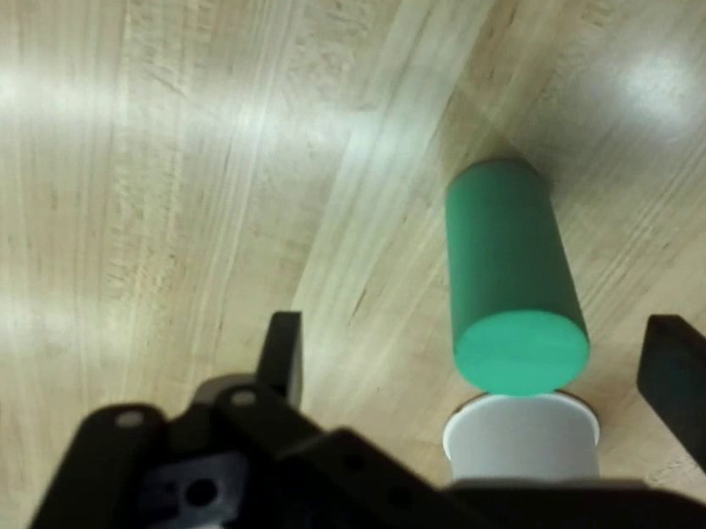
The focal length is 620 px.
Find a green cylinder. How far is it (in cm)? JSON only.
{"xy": [515, 311], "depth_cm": 16.2}
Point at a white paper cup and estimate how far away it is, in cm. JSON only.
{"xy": [515, 438], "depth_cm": 28.7}
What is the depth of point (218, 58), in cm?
21.3
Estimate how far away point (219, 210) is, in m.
0.256
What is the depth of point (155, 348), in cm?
31.5
